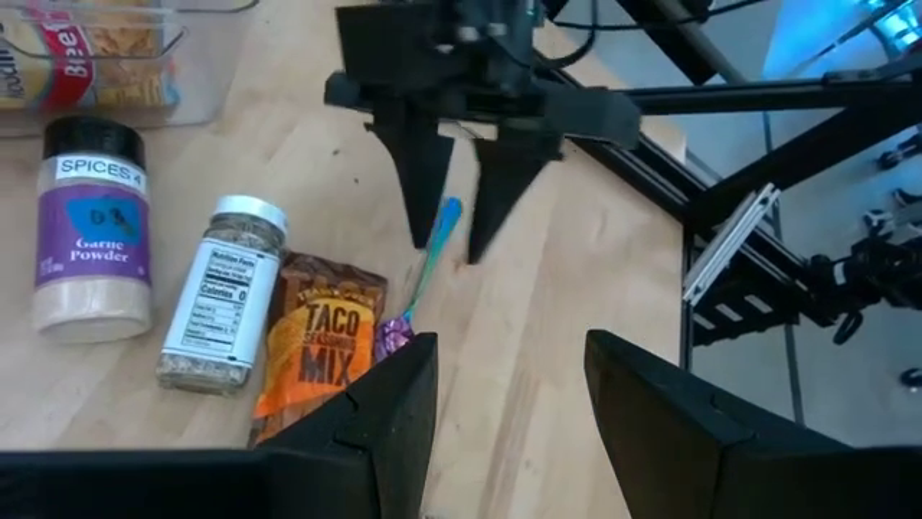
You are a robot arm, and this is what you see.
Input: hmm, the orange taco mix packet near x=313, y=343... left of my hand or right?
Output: Left, as far as I can tell.
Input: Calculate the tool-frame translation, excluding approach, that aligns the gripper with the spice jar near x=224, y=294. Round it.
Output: To center the spice jar near x=224, y=294 on the tool axis, the gripper moves 14 cm to the left and 4 cm down.
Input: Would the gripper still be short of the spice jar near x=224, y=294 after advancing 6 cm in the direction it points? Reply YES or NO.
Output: YES.
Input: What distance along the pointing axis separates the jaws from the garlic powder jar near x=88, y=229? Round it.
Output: 12 cm.
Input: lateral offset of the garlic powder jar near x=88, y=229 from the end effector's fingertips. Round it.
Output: 19 cm to the left to line up with the garlic powder jar near x=88, y=229.
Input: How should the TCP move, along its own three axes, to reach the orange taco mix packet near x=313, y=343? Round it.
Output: The TCP reaches the orange taco mix packet near x=313, y=343 after a tool-frame translation of 10 cm to the left, 8 cm down and 15 cm forward.
